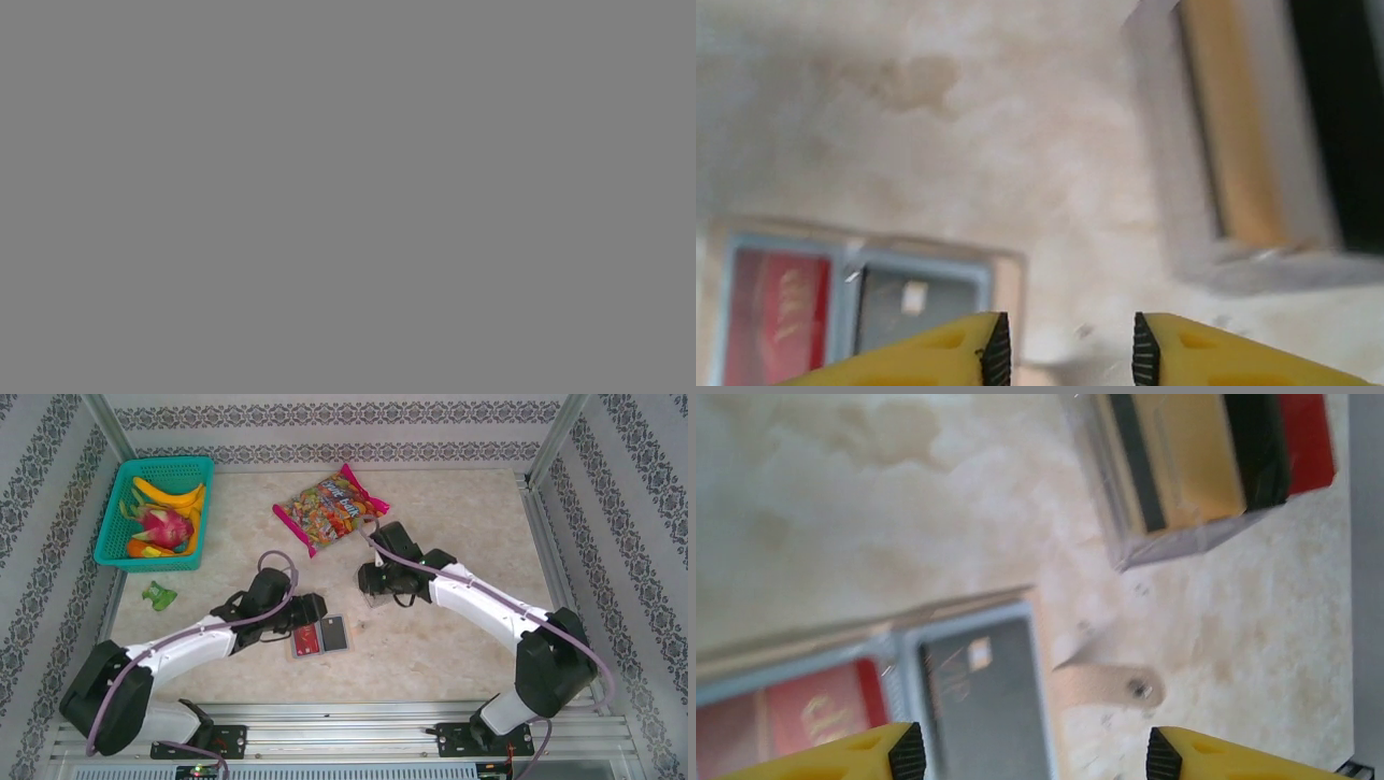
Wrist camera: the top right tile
Operator: How far does the TCP still need to travel forward to reach the level of the holder at <1010, 287>? No need to be exact. Write numbers in words.
Robot: eleven centimetres
Operator: In the direction the gripper is pointing, how far off is the rack at <1336, 125>? No need to be exact. Write numbers in words.
Robot: six centimetres
Operator: The rack at <1336, 125>: how far above or below the gripper axis, as the wrist camera sees it? No need to be exact. Write numbers in words.
Robot: one centimetre up
Operator: hmm, the holder at <1010, 287>... left of my hand or right?
Robot: left
Operator: Figure out whether the rack at <1336, 125> lies left or right of the hand.
Robot: right
